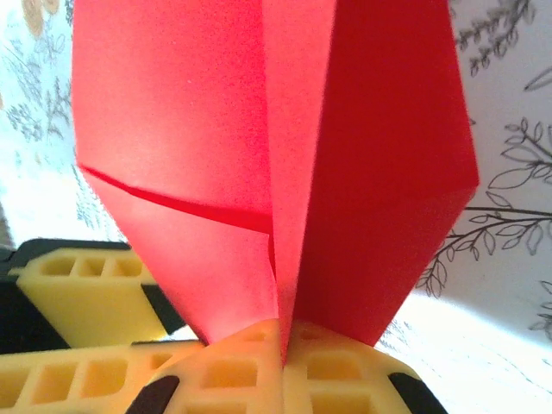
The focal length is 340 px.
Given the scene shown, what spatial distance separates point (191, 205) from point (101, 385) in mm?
56

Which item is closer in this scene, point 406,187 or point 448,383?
point 406,187

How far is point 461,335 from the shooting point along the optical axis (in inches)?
3.77

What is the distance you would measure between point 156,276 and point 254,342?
0.036m

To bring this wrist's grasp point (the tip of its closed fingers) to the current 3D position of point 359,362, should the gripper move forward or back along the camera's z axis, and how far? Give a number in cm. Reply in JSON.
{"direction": "back", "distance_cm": 2.5}

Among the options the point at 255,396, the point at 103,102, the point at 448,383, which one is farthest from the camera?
the point at 448,383

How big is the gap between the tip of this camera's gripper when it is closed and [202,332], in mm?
24

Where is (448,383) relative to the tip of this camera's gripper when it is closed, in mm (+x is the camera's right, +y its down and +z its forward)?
(51, 19, 9)

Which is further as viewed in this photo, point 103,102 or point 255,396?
point 103,102

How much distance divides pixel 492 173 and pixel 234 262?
66 millimetres

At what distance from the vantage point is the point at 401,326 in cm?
10.8

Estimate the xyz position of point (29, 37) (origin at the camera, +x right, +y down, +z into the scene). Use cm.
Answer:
(-18.9, -12.9, 25.3)

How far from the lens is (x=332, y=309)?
82 millimetres

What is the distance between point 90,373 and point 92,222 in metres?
0.211

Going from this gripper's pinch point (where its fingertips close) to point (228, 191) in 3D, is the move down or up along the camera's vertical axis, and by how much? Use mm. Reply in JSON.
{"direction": "up", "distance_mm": 39}

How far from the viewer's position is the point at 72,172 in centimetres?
27.0

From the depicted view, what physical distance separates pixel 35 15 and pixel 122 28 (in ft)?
0.767

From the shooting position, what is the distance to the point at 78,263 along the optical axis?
12.5 cm

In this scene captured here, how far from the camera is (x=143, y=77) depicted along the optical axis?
73 mm

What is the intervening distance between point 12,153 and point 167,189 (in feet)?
1.371

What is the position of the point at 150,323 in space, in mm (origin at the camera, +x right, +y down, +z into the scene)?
(-51, 46, 132)

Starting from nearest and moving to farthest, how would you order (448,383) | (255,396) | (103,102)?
(255,396) → (103,102) → (448,383)

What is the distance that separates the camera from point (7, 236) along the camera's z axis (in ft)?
1.812

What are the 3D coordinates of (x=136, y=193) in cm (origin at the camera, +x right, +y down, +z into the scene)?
(-3.5, -0.3, 8.3)

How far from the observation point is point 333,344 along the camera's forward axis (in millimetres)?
74

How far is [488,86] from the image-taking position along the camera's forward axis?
0.076 metres

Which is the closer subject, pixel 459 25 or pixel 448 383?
pixel 459 25
